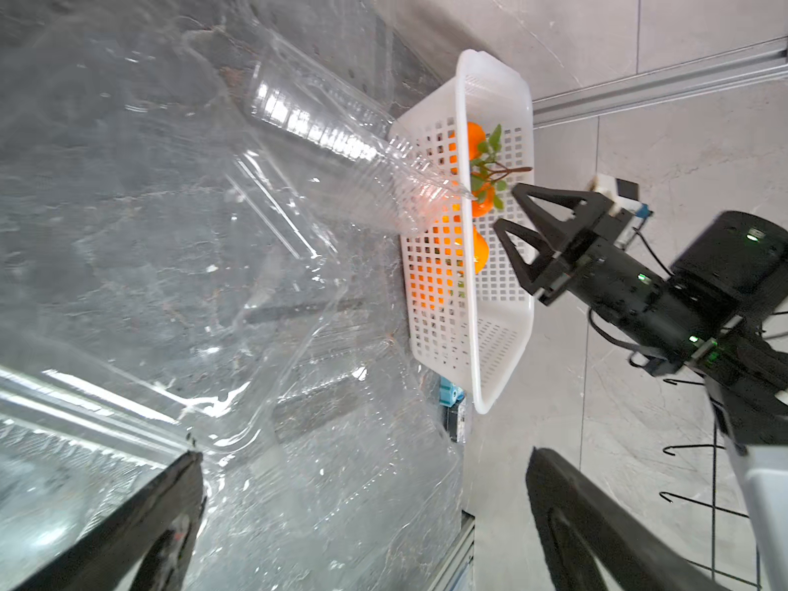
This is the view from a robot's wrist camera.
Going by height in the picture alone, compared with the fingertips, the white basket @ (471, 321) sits higher.
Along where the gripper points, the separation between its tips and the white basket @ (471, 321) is 216 mm.
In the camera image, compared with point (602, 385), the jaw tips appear lower.
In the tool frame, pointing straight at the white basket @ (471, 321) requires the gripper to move down.
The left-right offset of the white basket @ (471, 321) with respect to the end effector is 101 mm right.
